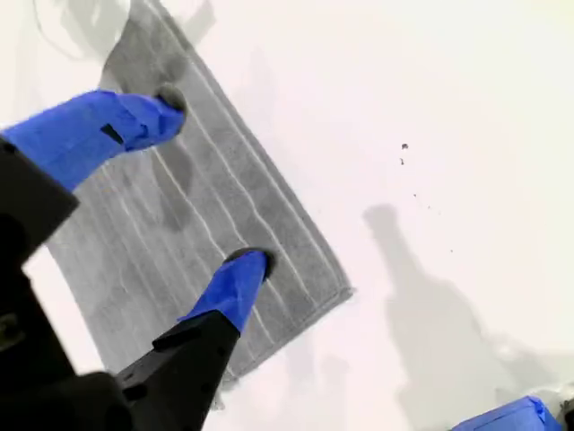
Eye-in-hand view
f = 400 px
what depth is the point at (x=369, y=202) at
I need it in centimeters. 24.7 cm
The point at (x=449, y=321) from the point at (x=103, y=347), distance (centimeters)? 34.3 cm
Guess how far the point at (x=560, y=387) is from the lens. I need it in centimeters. 19.5 cm
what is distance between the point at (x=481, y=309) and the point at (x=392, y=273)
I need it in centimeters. 5.0 cm
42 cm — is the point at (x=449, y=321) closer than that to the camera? yes
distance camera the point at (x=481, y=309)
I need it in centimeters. 21.4 cm
